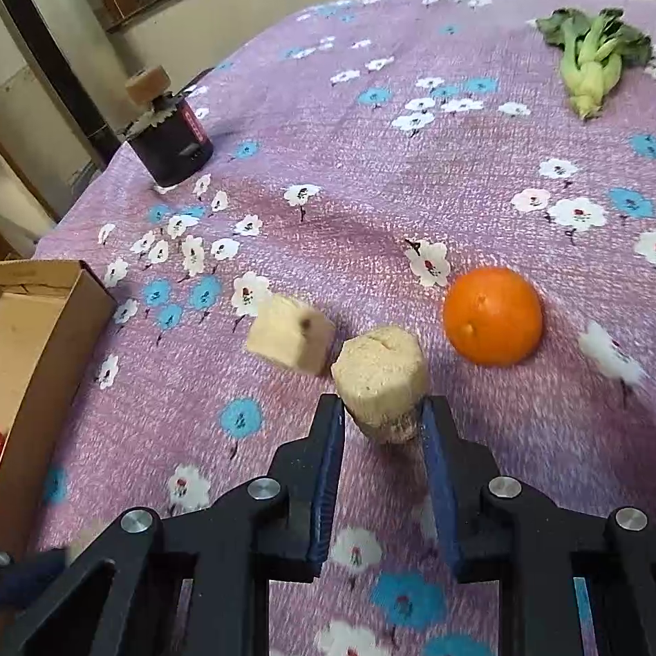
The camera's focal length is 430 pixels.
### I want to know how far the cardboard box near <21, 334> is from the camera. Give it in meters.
0.235 meters.

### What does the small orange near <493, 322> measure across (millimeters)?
About 32 millimeters.

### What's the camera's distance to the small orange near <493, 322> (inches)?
About 5.1 inches from the camera.

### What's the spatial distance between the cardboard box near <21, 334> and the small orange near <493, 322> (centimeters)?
Around 32.3 centimeters.

